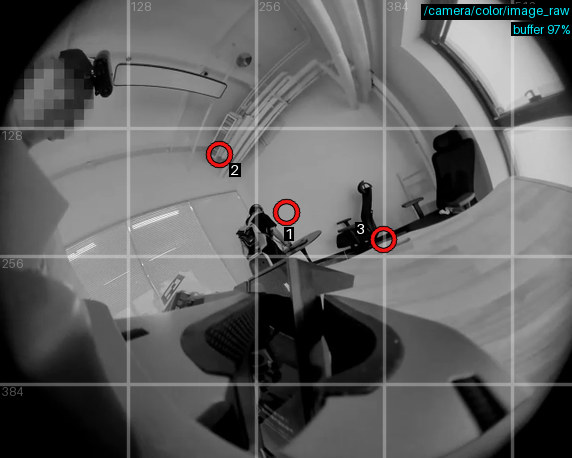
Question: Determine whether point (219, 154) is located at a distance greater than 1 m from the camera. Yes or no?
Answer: Yes

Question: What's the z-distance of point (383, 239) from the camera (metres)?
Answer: 1.95

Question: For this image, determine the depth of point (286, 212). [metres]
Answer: 2.73

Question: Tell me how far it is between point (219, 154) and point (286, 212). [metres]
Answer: 1.78

